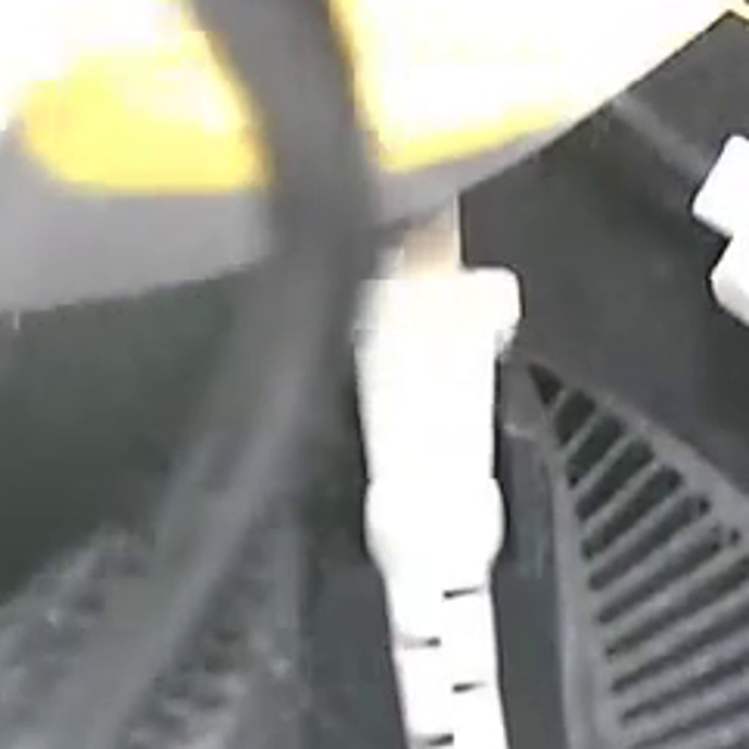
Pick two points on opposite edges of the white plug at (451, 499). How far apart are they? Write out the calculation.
Physical size: about 1.2 cm
Opposite edges: (365, 498), (501, 501)
Size in pixels = sqrt((501 - 365)^2 + (501 - 498)^2) = 136 px
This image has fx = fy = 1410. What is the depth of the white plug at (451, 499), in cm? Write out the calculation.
Depth = focal length * physical size / size in pixels = 1410 * 1.2 / 136 = 12.4 cm
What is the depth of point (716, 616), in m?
0.10
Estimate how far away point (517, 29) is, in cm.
9.7
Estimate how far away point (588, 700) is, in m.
0.09
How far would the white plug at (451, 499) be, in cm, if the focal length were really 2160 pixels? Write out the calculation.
Depth = focal length * physical size / size in pixels = 2160 * 1.2 / 136 = 19.1 cm
